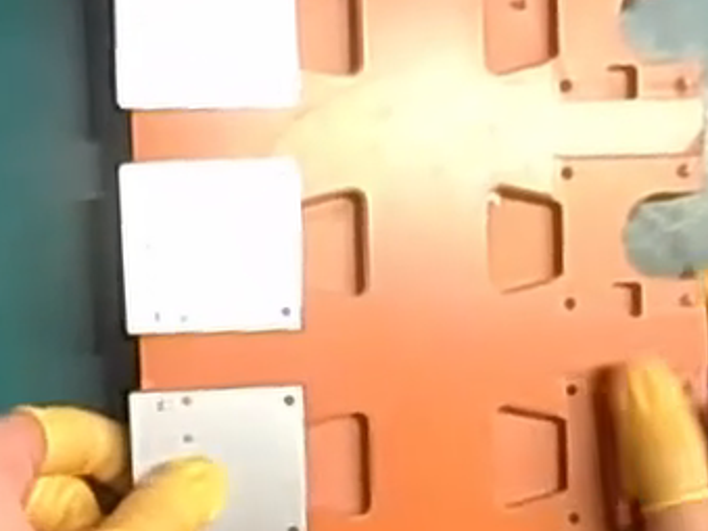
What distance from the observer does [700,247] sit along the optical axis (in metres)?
0.453

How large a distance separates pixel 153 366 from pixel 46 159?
73mm

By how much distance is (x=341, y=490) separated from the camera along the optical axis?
40.1 centimetres

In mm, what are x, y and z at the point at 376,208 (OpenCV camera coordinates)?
(6, -15, 403)

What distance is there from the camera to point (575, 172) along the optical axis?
16.32 inches

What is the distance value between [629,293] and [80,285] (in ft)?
0.513

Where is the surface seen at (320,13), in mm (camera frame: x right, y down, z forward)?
(-10, -67, 401)

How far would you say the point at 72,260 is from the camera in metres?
0.420

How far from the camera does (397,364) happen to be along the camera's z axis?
0.404 m

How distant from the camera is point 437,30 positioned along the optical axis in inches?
16.05

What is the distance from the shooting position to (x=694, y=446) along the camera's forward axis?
0.393 meters

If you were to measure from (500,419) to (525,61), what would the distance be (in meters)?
0.098

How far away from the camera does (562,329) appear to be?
0.415 metres

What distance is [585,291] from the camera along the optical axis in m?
0.416

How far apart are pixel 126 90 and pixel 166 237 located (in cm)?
4.0

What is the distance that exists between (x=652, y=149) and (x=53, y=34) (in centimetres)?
17.2

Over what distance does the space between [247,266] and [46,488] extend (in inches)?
3.19

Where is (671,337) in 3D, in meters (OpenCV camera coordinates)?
(0.088, 0.021, 0.417)
